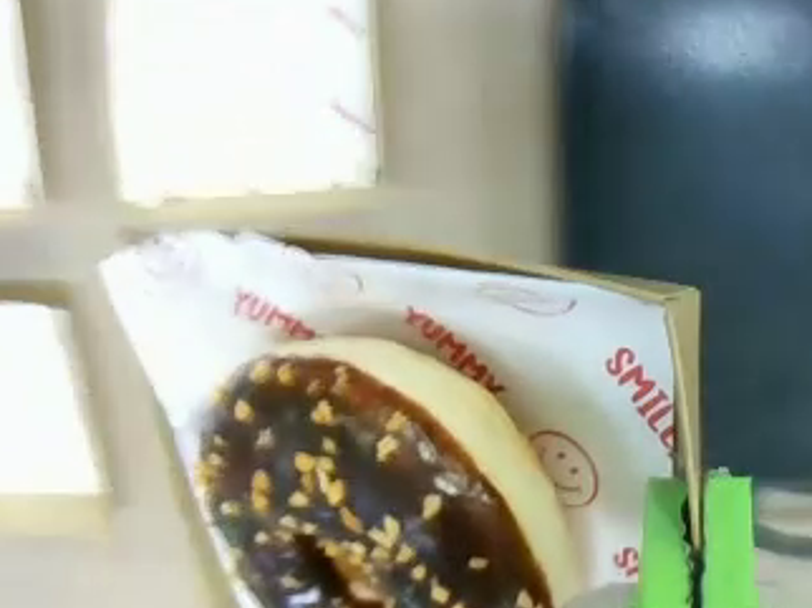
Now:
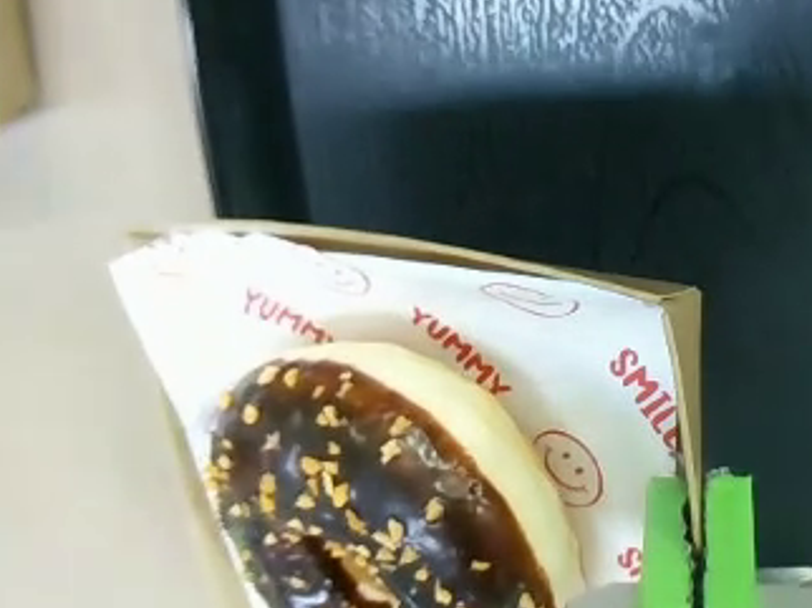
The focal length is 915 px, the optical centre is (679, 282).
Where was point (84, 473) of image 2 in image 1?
hidden
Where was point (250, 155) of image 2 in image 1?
[571, 227]
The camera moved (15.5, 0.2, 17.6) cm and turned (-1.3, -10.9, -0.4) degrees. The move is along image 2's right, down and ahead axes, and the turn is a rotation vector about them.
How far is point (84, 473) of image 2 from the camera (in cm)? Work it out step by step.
In image 1: hidden, so can't triangulate
Depth ≈ 31.9 cm
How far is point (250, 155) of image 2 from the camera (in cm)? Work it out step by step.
In image 1: (571, 227)
Lens distortion: too large to triangulate
Depth ≈ 24.4 cm
